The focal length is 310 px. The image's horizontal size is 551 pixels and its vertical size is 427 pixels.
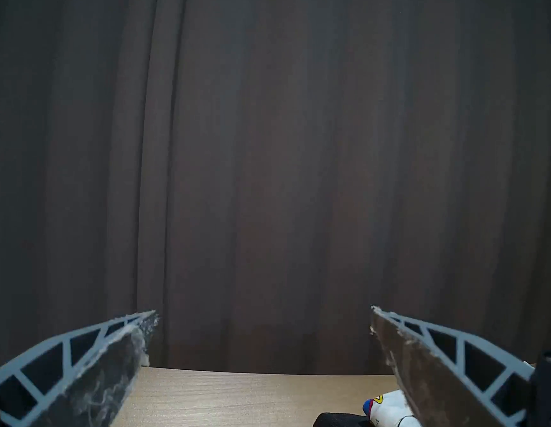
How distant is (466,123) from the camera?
2.957 feet

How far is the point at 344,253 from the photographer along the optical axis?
3.010 feet

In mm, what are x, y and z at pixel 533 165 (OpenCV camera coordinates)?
(862, -166, 937)

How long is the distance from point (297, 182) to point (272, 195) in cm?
8.0

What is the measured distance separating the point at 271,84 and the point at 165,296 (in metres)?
0.662

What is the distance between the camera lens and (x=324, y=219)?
2.971 feet

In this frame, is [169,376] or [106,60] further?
[106,60]

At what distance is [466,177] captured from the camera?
0.921 meters

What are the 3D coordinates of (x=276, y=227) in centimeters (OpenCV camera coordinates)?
(0.3, 3.8, 88.8)

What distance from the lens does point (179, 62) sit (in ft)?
2.633

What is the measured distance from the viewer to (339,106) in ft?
2.884

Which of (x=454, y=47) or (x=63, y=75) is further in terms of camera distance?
(x=454, y=47)

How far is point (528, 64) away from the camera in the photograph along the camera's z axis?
89.9 cm

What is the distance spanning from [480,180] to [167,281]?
3.242 feet

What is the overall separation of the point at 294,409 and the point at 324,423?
86mm

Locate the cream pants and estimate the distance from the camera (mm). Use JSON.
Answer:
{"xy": [398, 419], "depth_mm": 195}

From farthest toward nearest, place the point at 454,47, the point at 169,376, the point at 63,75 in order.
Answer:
the point at 454,47 → the point at 63,75 → the point at 169,376

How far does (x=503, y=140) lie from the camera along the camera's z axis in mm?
908
